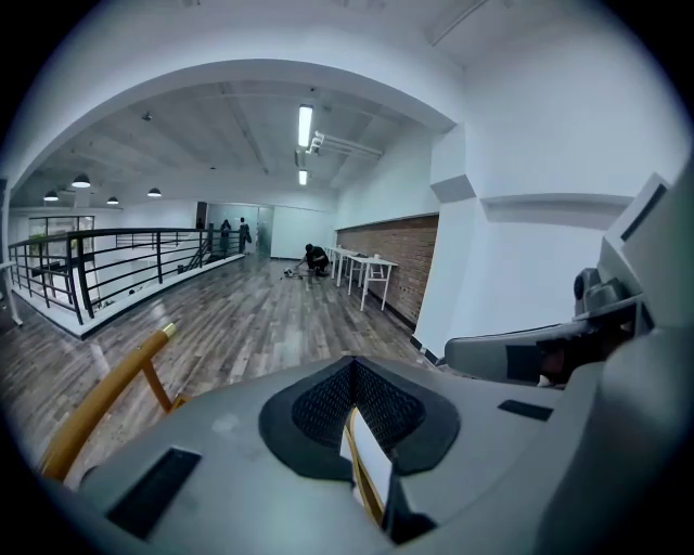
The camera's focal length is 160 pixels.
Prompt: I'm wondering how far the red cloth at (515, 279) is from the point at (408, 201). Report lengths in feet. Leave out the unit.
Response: red cloth not found

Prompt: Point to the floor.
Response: (239, 315)

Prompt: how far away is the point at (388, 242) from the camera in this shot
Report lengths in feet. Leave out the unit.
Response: 8.8

